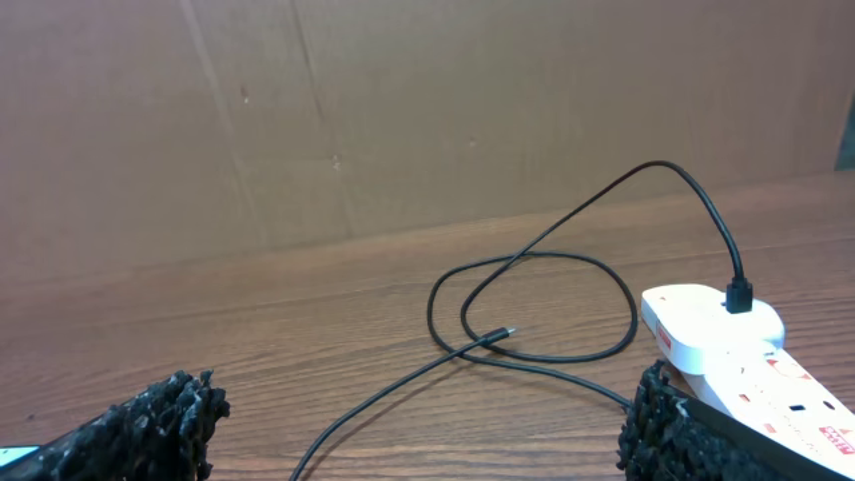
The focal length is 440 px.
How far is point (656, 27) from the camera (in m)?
0.506
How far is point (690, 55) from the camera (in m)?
0.516
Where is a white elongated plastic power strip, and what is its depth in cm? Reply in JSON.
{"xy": [723, 346], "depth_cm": 26.5}
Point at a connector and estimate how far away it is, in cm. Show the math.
Location: (740, 289)
Opposite edges: (739, 278), (739, 313)
Span in the image = 313 - 278 = 35 px
True span ≈ 2.3 cm
Depth = focal length * true span / span in the image = 440 * 2.3 / 35 = 28.9 cm
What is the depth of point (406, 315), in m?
0.443
